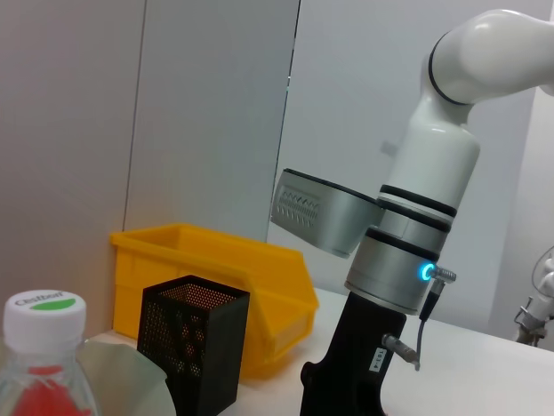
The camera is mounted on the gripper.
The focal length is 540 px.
checking depth order, the pen holder at pixel (194, 348) or the bottle cap at pixel (44, 310) nearer the camera?
the bottle cap
depth of the surface at (499, 146)
No need to be exact.
867 millimetres
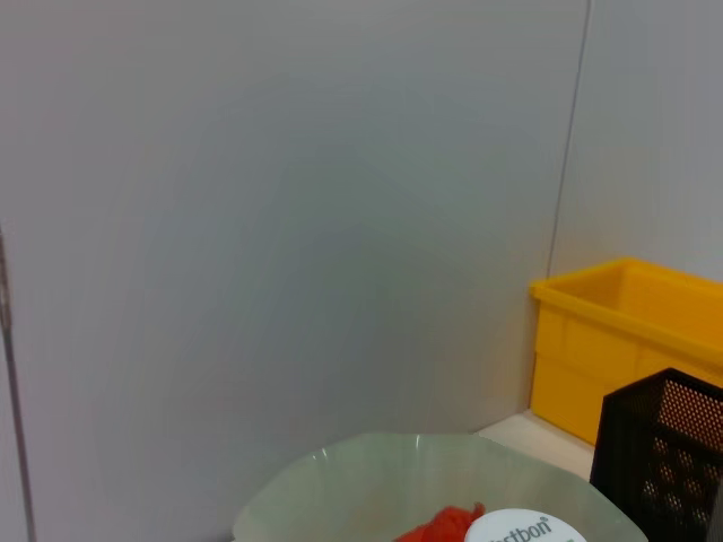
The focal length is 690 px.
checking depth order, the plate at pixel (340, 487) or the surface at (51, 215) nearer the camera?
the surface at (51, 215)
depth of the surface at (342, 55)
No need to be exact.
376 millimetres
